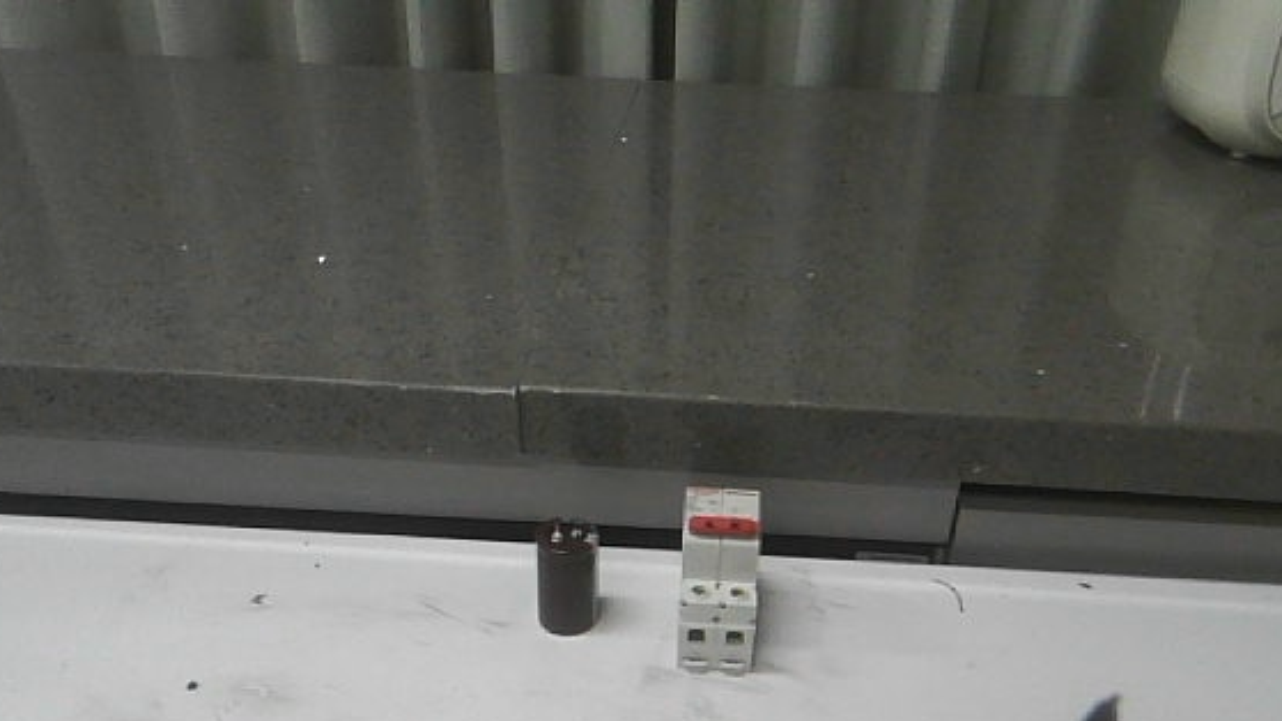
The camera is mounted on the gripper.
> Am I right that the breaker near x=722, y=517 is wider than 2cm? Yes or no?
Yes.
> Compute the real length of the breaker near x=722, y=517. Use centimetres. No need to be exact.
8cm.
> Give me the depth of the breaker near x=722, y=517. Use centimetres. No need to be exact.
51cm.
